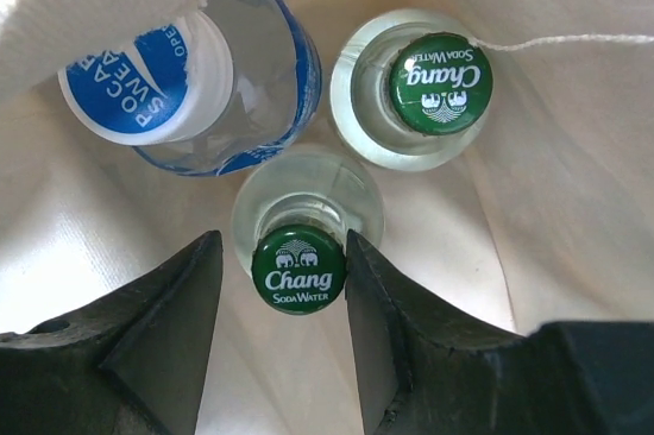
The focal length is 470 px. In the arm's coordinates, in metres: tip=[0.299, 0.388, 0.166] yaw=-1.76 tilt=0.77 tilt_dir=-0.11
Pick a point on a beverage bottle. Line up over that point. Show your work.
Beverage bottle: at (297, 205)
Going straight down, the gripper lands at: (281, 243)
Error right in the image ≈ 0.005 m
Error up in the image ≈ 0.011 m
Image right, in the arm's axes = (cos(yaw), sin(yaw)) = (cos(-1.76), sin(-1.76)) = (-0.188, -0.982)
Image up, in the arm's axes = (-sin(yaw), cos(yaw)) = (0.982, -0.188)
Move = error right · image right + error up · image up = 0.005 · (-0.188, -0.982) + 0.011 · (0.982, -0.188) = (0.010, -0.007) m
New position = tip + move = (0.299, 0.388) + (0.010, -0.007) = (0.309, 0.381) m
Distance to move = √(0.010² + (-0.007)²) = 0.012 m
Lined up to begin with (within 0.02 m)? 0.012 < 0.02, so yes
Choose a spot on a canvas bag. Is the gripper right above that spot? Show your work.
Canvas bag: at (544, 226)
Going straight down, the gripper lands at: (281, 243)
Error right in the image ≈ 0.119 m
Error up in the image ≈ -0.012 m (measured parallel to the ground, though from here the point appears above the landing spot)
Image right, in the arm's axes = (cos(yaw), sin(yaw)) = (cos(-1.76), sin(-1.76)) = (-0.188, -0.982)
Image up, in the arm's axes = (-sin(yaw), cos(yaw)) = (0.982, -0.188)
Move = error right · image right + error up · image up = 0.119 · (-0.188, -0.982) + (-0.012) · (0.982, -0.188) = (-0.034, -0.115) m
New position = tip + move = (0.299, 0.388) + (-0.034, -0.115) = (0.265, 0.273) m
Distance to move = √((-0.034)² + (-0.115)²) = 0.120 m
Lined up (within 0.02 m)? 0.120 ≥ 0.02, so no
